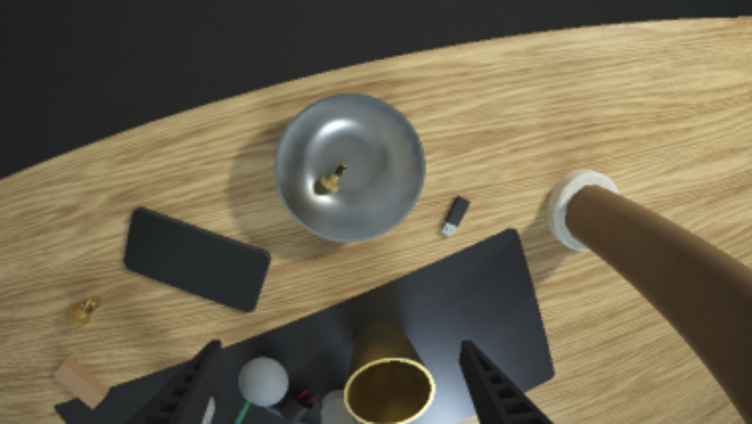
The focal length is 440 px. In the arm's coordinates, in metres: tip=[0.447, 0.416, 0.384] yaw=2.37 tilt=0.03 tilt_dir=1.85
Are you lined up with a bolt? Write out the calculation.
Bolt: at (333, 178)
Going straight down, the gripper lands at: (334, 168)
Gap right in the picture ≈ -0.002 m
Gap up in the picture ≈ -0.007 m
Picture right, in the arm's axes = (cos(yaw), sin(yaw)) = (cos(2.37), sin(2.37)) = (-0.717, 0.697)
Picture up, in the arm's axes = (-sin(yaw), cos(yaw)) = (-0.697, -0.717)
Move = gap right * picture right + gap up * picture up = -0.002 * (-0.717, 0.697) + (-0.007) * (-0.697, -0.717) = (0.006, 0.004) m
Goal = tip + move = (0.447, 0.416) + (0.006, 0.004) = (0.453, 0.420) m
Distance to move = sqrt(0.006^2 + 0.004^2) = 0.007 m
Lined up (within 0.02 m)? 0.007 < 0.02, so yes
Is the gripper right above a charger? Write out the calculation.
Charger: at (297, 407)
Going straight down, the gripper lands at: (334, 168)
Gap right in the picture ≈ -0.046 m
Gap up in the picture ≈ -0.277 m
Picture right, in the arm's axes = (cos(yaw), sin(yaw)) = (cos(2.37), sin(2.37)) = (-0.717, 0.697)
Picture up, in the arm's axes = (-sin(yaw), cos(yaw)) = (-0.697, -0.717)
Move = gap right * picture right + gap up * picture up = -0.046 * (-0.717, 0.697) + (-0.277) * (-0.697, -0.717) = (0.226, 0.167) m
Goal = tip + move = (0.447, 0.416) + (0.226, 0.167) = (0.673, 0.583) m
Distance to move = sqrt(0.226^2 + 0.167^2) = 0.281 m
Lined up (within 0.02 m)? 0.281 >= 0.02, so no
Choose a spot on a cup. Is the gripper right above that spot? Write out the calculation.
Cup: at (386, 383)
Going straight down, the gripper lands at: (334, 168)
Gap right in the picture ≈ 0.058 m
Gap up in the picture ≈ -0.238 m
Picture right, in the arm's axes = (cos(yaw), sin(yaw)) = (cos(2.37), sin(2.37)) = (-0.717, 0.697)
Picture up, in the arm's axes = (-sin(yaw), cos(yaw)) = (-0.697, -0.717)
Move = gap right * picture right + gap up * picture up = 0.058 * (-0.717, 0.697) + (-0.238) * (-0.697, -0.717) = (0.124, 0.211) m
Goal = tip + move = (0.447, 0.416) + (0.124, 0.211) = (0.571, 0.627) m
Distance to move = sqrt(0.124^2 + 0.211^2) = 0.245 m
Lined up (within 0.02 m)? 0.245 >= 0.02, so no
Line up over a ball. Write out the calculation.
Ball: at (263, 381)
Going straight down, the gripper lands at: (334, 168)
Gap right in the picture ≈ -0.078 m
Gap up in the picture ≈ -0.221 m
Picture right, in the arm's axes = (cos(yaw), sin(yaw)) = (cos(2.37), sin(2.37)) = (-0.717, 0.697)
Picture up, in the arm's axes = (-sin(yaw), cos(yaw)) = (-0.697, -0.717)
Move = gap right * picture right + gap up * picture up = -0.078 * (-0.717, 0.697) + (-0.221) * (-0.697, -0.717) = (0.210, 0.104) m
Goal = tip + move = (0.447, 0.416) + (0.210, 0.104) = (0.657, 0.520) m
Distance to move = sqrt(0.210^2 + 0.104^2) = 0.234 m
Lined up already (within 0.02 m)? 0.234 >= 0.02, so no
